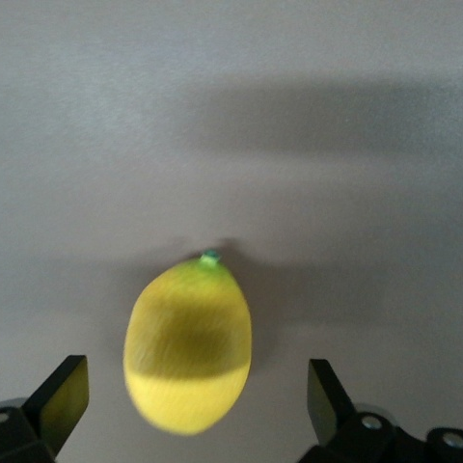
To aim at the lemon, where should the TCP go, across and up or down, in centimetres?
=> left: 0.4 centimeters, up: 1.7 centimeters
